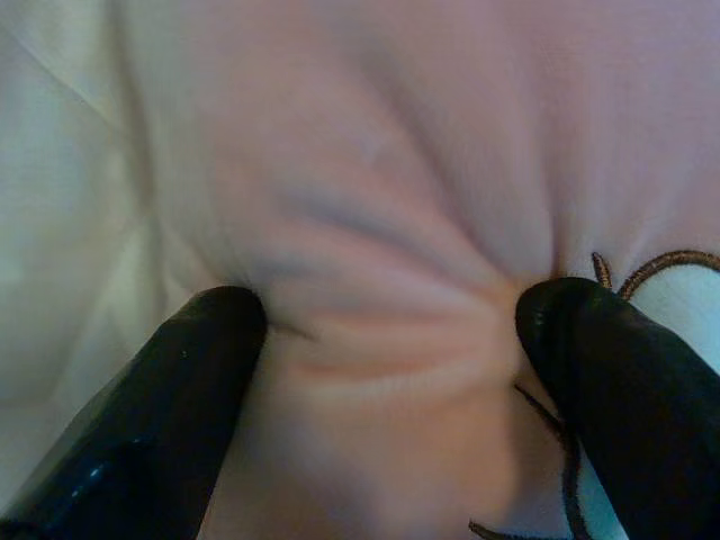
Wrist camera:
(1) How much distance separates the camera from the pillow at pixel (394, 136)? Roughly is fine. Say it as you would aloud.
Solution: Eight centimetres.
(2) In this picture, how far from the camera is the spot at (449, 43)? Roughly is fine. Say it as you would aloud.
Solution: Eight centimetres.
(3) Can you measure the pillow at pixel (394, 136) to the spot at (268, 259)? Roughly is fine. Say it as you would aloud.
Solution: Three centimetres.
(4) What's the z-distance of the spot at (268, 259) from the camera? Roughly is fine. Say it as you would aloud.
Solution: Nine centimetres.
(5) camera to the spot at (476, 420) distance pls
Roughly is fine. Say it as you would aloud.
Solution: Nine centimetres.
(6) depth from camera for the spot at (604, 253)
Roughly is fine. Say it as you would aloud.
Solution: Nine centimetres.
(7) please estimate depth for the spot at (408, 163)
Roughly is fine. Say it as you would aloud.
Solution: Eight centimetres.
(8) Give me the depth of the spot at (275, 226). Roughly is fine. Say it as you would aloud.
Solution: Eight centimetres.
